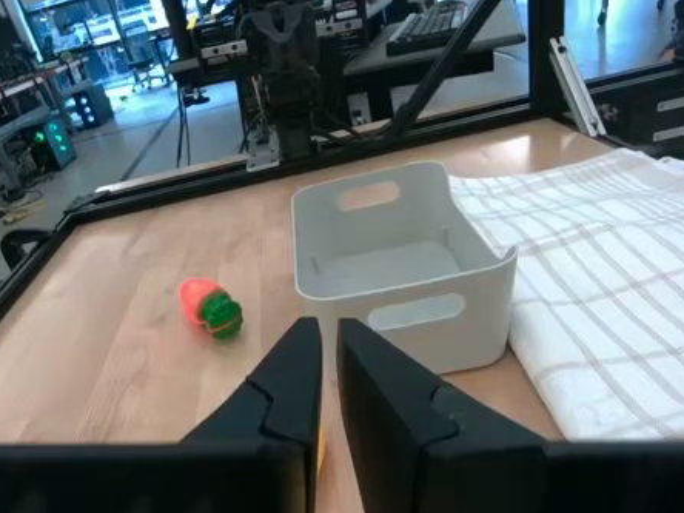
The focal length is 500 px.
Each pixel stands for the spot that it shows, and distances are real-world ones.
distance the spot at 71,436 to the spot at 399,467: 14in
closer to camera (the spot at 399,467 vs the spot at 647,211): the spot at 399,467
the spot at 19,236 camera depth: 25in
measured depth of the spot at 76,315: 19in
closer to camera (the spot at 11,73 vs the spot at 71,436): the spot at 71,436
